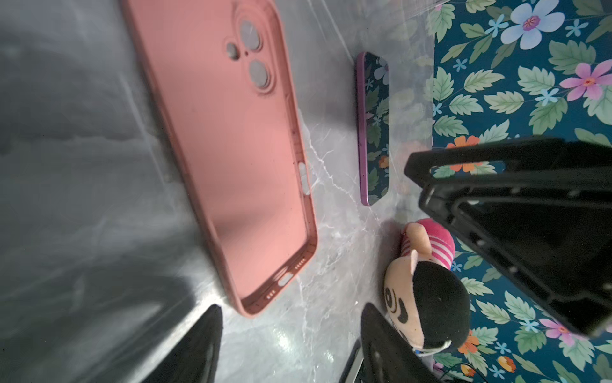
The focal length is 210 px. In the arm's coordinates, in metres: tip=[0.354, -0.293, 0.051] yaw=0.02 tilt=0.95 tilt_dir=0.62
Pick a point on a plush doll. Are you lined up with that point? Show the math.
Plush doll: at (426, 294)
Where the gripper would land, going straight down: (239, 292)
Gap right in the image ≈ 0.210 m
Gap up in the image ≈ -0.053 m
Image right, in the arm's axes = (cos(yaw), sin(yaw)) = (cos(0.02), sin(0.02)) = (1.000, 0.020)
Image up, in the arm's axes = (-sin(yaw), cos(yaw)) = (-0.020, 1.000)
Move = gap right * image right + gap up * image up = 0.210 * (1.000, 0.020) + (-0.053) * (-0.020, 1.000) = (0.211, -0.049) m
Goal = tip + move = (0.354, -0.293) + (0.211, -0.049) = (0.565, -0.342) m
Distance to move = sqrt(0.211^2 + (-0.049)^2) = 0.217 m
Lined up (within 0.02 m)? 0.217 >= 0.02, so no
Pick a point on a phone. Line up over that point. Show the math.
Phone: at (373, 67)
Where the gripper would land, going straight down: (239, 292)
Gap right in the image ≈ 0.144 m
Gap up in the image ≈ 0.173 m
Image right, in the arm's axes = (cos(yaw), sin(yaw)) = (cos(0.02), sin(0.02)) = (1.000, 0.020)
Image up, in the arm's axes = (-sin(yaw), cos(yaw)) = (-0.020, 1.000)
Move = gap right * image right + gap up * image up = 0.144 * (1.000, 0.020) + 0.173 * (-0.020, 1.000) = (0.141, 0.176) m
Goal = tip + move = (0.354, -0.293) + (0.141, 0.176) = (0.495, -0.117) m
Distance to move = sqrt(0.141^2 + 0.176^2) = 0.226 m
Lined up before moving (within 0.02 m)? 0.226 >= 0.02, so no
